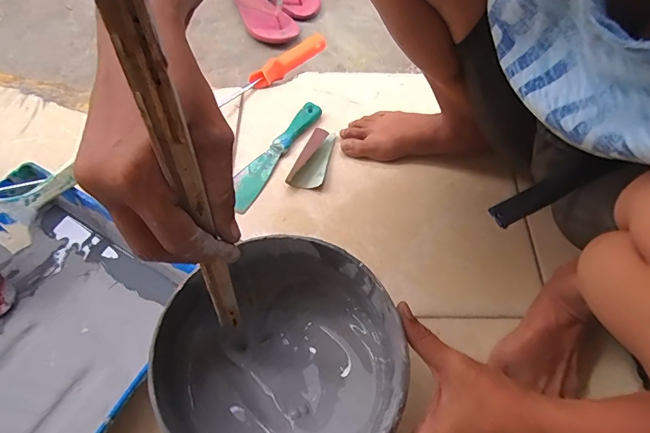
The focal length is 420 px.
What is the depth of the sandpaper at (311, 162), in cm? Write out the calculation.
Opposite edges: (326, 131), (297, 188)
True size ≈ 9.2 cm
Apparent size = √((326 - 297)² + (188 - 131)²) = 64 px
Distance from the camera = focal length · true size / apparent size = 420 · 9.2 / 64 = 60.4 cm
